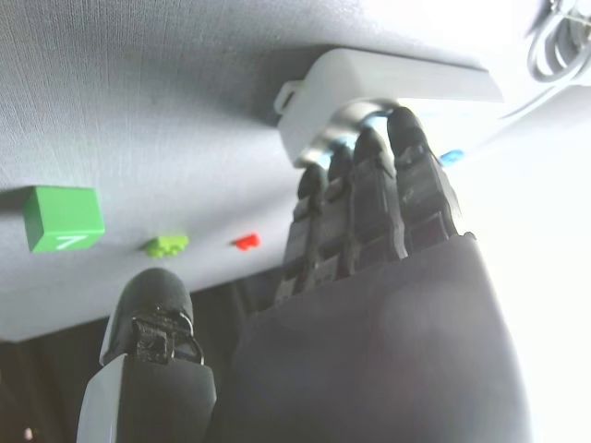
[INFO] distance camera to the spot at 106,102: 13.2 cm
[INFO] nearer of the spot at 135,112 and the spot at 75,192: the spot at 135,112
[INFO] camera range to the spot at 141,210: 24.1 cm
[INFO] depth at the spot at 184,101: 14.9 cm
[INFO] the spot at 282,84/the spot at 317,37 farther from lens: the spot at 282,84
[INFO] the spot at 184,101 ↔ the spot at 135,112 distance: 2.3 cm
